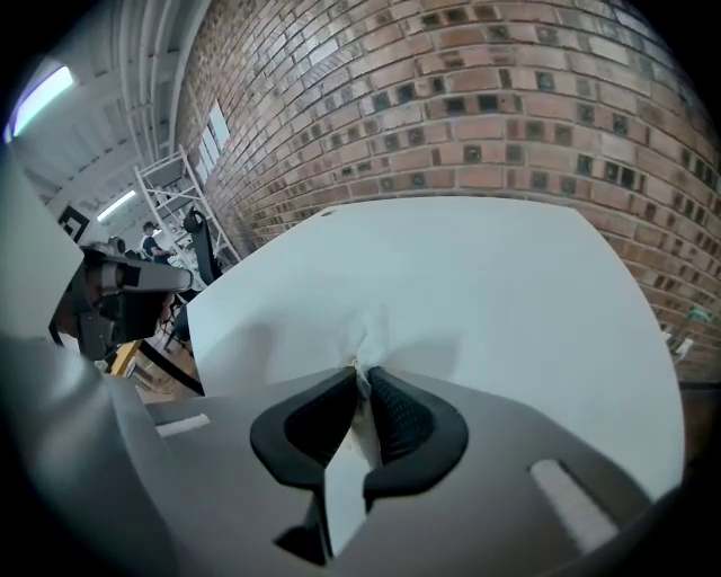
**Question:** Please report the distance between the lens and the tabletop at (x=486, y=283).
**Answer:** 0.163m

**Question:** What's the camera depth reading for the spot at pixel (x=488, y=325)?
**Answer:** 0.129m

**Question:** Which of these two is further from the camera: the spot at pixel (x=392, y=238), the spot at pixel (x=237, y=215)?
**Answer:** the spot at pixel (x=237, y=215)

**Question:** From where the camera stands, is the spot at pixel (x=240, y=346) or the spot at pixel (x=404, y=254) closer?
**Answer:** the spot at pixel (x=240, y=346)

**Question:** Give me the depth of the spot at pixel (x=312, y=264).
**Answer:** 0.298m

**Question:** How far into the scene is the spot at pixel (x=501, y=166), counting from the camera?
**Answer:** 0.285m

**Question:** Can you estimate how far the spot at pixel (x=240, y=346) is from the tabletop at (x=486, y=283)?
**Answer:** 0.305m

